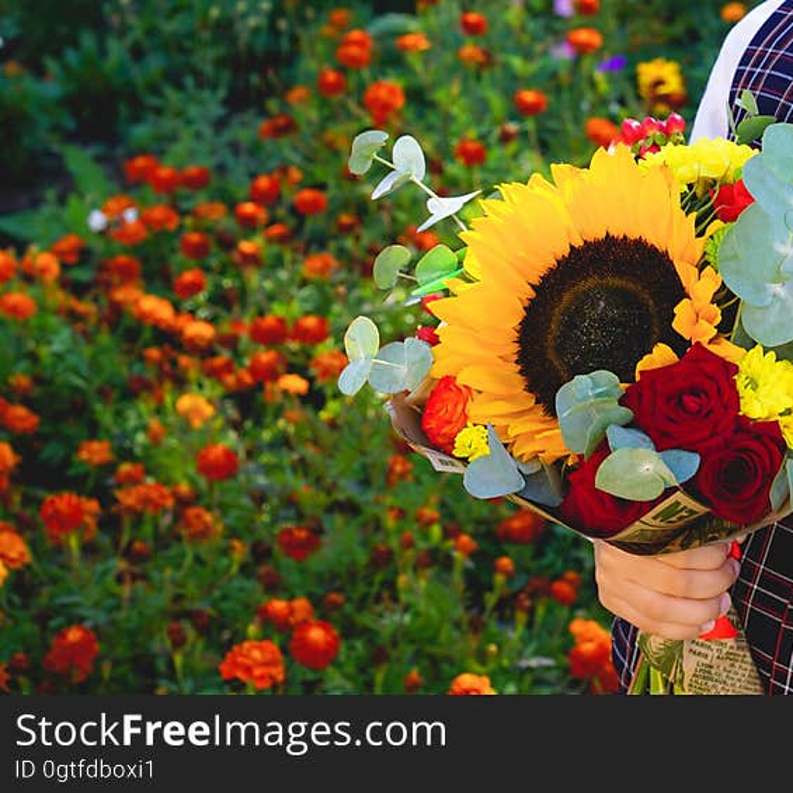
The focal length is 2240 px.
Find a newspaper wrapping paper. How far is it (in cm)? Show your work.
Position in the image: (651, 542)
Edge pixels: (395, 399), (761, 681)
Size in pixels = sqrt((761 - 395)^2 + (681 - 399)^2) = 462 px
True size: about 28.7 cm
Distance from the camera = focal length * true size / size in pixels = 2240 * 28.7 / 462 = 139.2 cm
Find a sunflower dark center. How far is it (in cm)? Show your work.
Position in the image: (598, 315)
Edge pixels: (522, 374), (668, 257)
Size in pixels = sqrt((668 - 522)^2 + (374 - 257)^2) = 187 px
True size: about 10.9 cm
Distance from the camera = focal length * true size / size in pixels = 2240 * 10.9 / 187 = 130.6 cm
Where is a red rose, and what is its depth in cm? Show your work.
Position in the image: (687, 402)
Edge pixels: (635, 418), (737, 388)
Size in pixels = sqrt((737 - 635)^2 + (418 - 388)^2) = 106 px
True size: about 6.0 cm
Distance from the camera = focal length * true size / size in pixels = 2240 * 6.0 / 106 = 126.8 cm
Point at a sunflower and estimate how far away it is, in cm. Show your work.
Position in the image: (570, 291)
Edge pixels: (469, 417), (674, 178)
Size in pixels = sqrt((674 - 469)^2 + (417 - 178)^2) = 315 px
True size: about 18.4 cm
Distance from the camera = focal length * true size / size in pixels = 2240 * 18.4 / 315 = 130.8 cm
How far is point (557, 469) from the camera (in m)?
1.331
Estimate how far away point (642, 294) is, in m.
1.293
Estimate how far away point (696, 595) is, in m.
1.451
